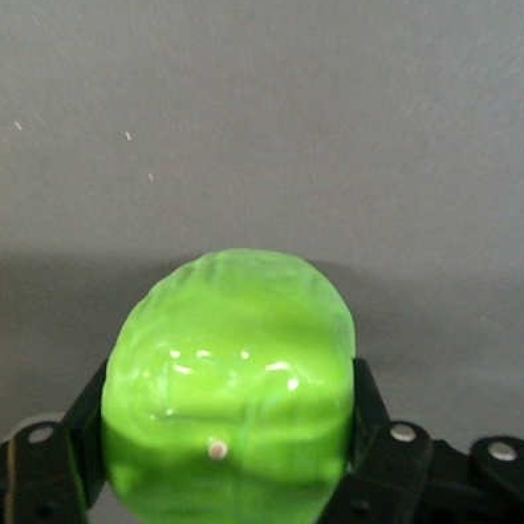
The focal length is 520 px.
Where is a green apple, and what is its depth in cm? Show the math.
Pixel: (230, 394)
Endpoints: (104, 386), (352, 386)
Apparent span = 352 - 104 = 248 px
Real span ≈ 6.0 cm
Distance = focal length · real span / apparent span = 520 · 6.0 / 248 = 12.6 cm
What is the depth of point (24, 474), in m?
0.100
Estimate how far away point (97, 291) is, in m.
0.198
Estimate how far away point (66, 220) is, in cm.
19.7
